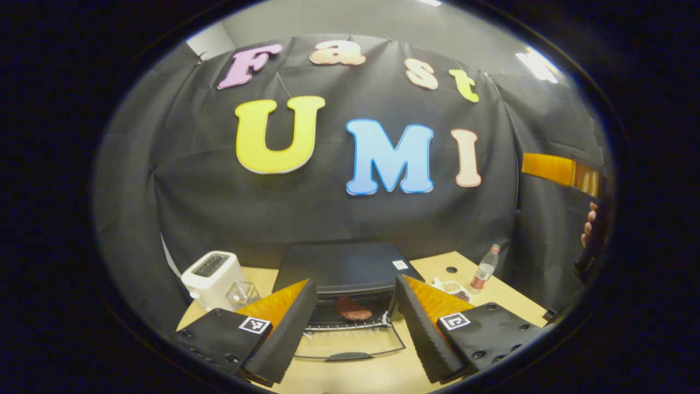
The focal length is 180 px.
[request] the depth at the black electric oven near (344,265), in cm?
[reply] 41.9
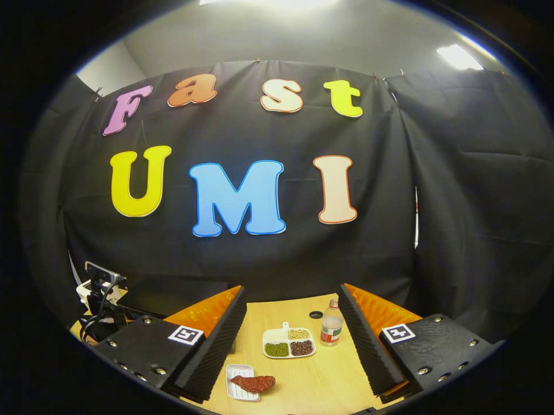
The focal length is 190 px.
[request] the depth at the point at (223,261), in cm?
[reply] 62.9
